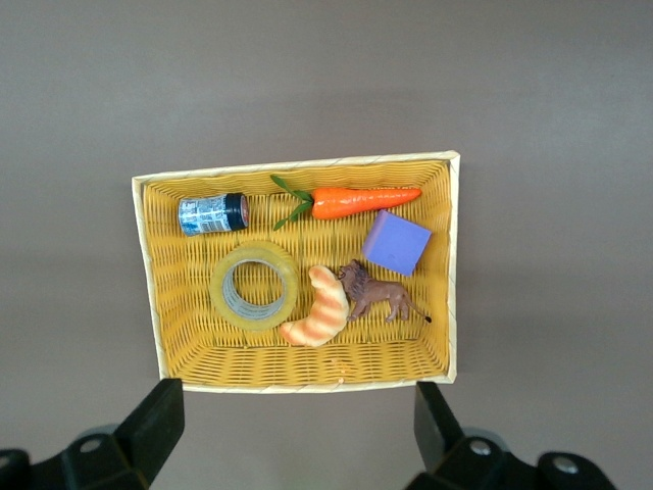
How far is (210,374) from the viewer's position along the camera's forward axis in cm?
52.8

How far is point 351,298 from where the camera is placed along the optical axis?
52.9cm

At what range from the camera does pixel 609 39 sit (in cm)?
49.2

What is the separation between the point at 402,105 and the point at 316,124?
11.3 centimetres

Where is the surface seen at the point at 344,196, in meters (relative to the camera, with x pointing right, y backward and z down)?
(0.019, -0.497, -0.063)

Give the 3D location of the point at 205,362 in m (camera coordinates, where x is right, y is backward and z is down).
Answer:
(-0.170, -0.543, 0.160)

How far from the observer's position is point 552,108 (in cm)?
50.6

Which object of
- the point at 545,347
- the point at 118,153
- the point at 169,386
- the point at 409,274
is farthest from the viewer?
the point at 545,347

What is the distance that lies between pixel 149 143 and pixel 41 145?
148 millimetres

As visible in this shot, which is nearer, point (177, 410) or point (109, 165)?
point (177, 410)

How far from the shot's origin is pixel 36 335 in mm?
570

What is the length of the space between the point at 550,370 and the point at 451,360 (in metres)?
0.183

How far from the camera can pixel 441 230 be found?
0.492 meters

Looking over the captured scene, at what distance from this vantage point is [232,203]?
0.486 m

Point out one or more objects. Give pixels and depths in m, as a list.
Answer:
- basket [297, 168]: 0.466 m

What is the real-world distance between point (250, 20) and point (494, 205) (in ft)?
1.300

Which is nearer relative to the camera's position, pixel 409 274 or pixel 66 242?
pixel 409 274

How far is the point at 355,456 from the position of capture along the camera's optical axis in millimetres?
597
